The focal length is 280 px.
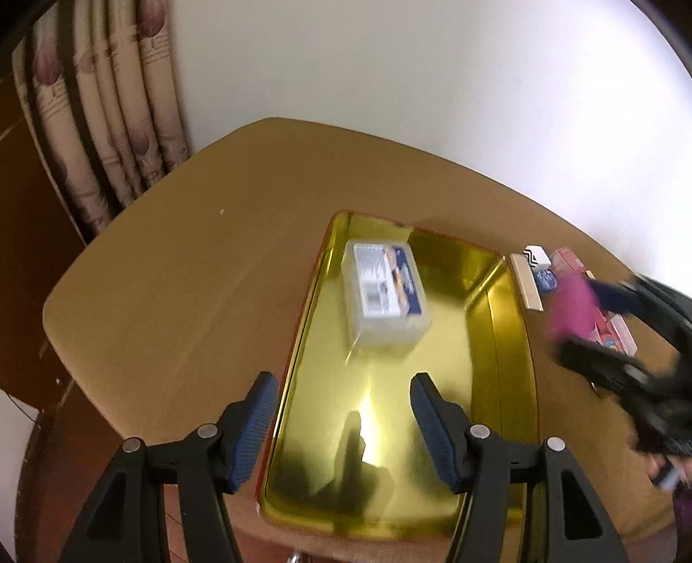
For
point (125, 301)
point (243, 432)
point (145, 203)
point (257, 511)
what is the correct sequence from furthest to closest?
1. point (145, 203)
2. point (125, 301)
3. point (257, 511)
4. point (243, 432)

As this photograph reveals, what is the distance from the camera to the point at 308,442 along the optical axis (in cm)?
18.9

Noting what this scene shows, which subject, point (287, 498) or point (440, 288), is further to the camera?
point (440, 288)

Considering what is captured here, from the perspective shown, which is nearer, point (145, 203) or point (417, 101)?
point (145, 203)

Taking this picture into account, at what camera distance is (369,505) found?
15.9cm

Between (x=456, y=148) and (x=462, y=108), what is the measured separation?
0.305 ft

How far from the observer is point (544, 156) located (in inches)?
16.14

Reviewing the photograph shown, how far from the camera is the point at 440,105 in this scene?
454mm

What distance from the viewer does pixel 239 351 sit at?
234 millimetres

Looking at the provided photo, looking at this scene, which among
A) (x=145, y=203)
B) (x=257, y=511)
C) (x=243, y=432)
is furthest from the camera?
(x=145, y=203)

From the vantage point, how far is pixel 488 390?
218 mm

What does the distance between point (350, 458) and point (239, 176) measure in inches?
16.64

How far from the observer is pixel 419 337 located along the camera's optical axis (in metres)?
0.24

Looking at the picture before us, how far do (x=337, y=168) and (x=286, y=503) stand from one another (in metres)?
0.46

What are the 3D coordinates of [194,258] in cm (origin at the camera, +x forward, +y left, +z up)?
(29.4, 18.0, 3.0)

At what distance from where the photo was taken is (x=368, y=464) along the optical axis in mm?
181

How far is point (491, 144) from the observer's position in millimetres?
459

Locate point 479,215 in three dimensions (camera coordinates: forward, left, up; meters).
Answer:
(0.415, -0.222, 0.114)

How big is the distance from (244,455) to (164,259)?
1.000 feet

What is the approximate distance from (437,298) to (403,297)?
2.87 inches

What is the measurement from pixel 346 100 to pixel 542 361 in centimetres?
61.2

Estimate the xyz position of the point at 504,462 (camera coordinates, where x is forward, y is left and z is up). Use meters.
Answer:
(0.064, -0.052, -0.057)

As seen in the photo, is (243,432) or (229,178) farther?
(229,178)
